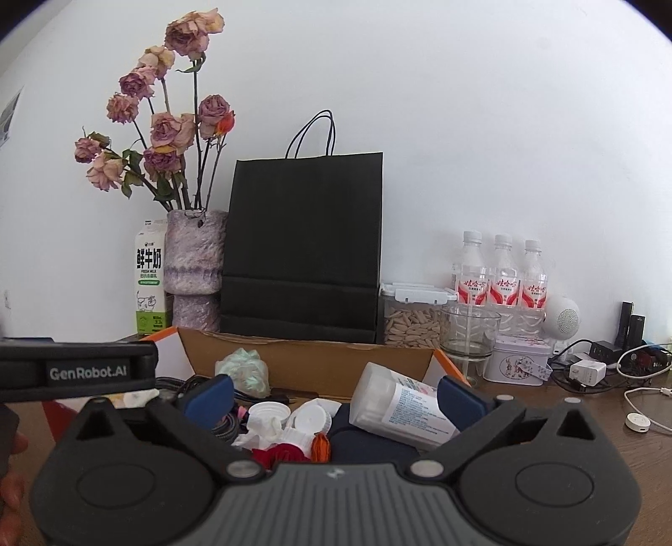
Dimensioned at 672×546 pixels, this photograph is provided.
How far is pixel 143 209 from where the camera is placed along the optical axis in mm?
629

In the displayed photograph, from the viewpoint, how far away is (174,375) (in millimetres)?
337

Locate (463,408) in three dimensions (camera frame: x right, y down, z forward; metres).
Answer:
(0.047, 0.040, 0.106)

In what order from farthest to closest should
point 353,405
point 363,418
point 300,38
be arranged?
point 300,38 > point 353,405 > point 363,418

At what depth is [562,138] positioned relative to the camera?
45.7 cm

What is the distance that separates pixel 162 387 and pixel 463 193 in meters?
0.552

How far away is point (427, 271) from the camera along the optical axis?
1.802 feet

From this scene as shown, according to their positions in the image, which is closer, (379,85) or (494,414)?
(494,414)

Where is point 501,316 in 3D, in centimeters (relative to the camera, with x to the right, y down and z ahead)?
(28.4, 2.3, 48.7)

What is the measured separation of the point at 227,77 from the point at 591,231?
0.869 meters

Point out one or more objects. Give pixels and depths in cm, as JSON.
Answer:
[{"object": "white bottle", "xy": [399, 409], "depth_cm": 20.8}]

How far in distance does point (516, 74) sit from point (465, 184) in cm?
31.5

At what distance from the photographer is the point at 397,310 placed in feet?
1.506

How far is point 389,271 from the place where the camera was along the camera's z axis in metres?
0.560

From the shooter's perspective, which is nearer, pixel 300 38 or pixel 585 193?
pixel 585 193

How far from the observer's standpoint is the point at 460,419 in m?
0.107

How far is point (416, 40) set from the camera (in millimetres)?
474

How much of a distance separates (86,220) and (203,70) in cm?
53.1
